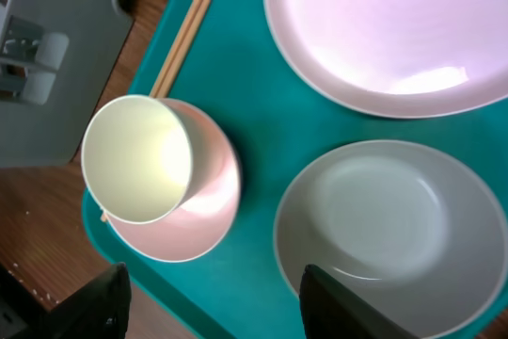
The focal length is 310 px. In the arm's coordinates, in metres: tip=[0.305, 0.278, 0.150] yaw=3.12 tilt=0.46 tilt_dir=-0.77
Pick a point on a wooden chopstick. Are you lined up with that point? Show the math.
Wooden chopstick: at (190, 32)
Where the gripper would land: (281, 190)
Offset right in the picture ≈ -0.077 m
Offset up in the picture ≈ 0.125 m
Picture right, in the arm's axes = (cos(yaw), sin(yaw)) = (cos(3.12), sin(3.12)) = (-1.000, 0.022)
Picture up, in the arm's axes = (-sin(yaw), cos(yaw)) = (-0.022, -1.000)
Move = offset right × picture right + offset up × picture up = -0.077 × (-1.000, 0.022) + 0.125 × (-0.022, -1.000) = (0.074, -0.127) m
Target = tip + move = (0.305, 0.278) + (0.074, -0.127) = (0.379, 0.151) m
Distance to move = √(0.074² + (-0.127)²) = 0.147 m
Lined up (within 0.02 m)? 0.147 ≥ 0.02, so no
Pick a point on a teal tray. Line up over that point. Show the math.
Teal tray: at (223, 291)
Where the gripper would land: (281, 190)
Offset right in the picture ≈ -0.047 m
Offset up in the picture ≈ -0.094 m
Picture right, in the arm's axes = (cos(yaw), sin(yaw)) = (cos(3.12), sin(3.12)) = (-1.000, 0.022)
Picture up, in the arm's axes = (-sin(yaw), cos(yaw)) = (-0.022, -1.000)
Move = offset right × picture right + offset up × picture up = -0.047 × (-1.000, 0.022) + (-0.094) × (-0.022, -1.000) = (0.049, 0.093) m
Target = tip + move = (0.305, 0.278) + (0.049, 0.093) = (0.354, 0.371) m
Distance to move = √(0.049² + 0.093²) = 0.105 m
Lined up already (within 0.02 m)? 0.105 ≥ 0.02, so no
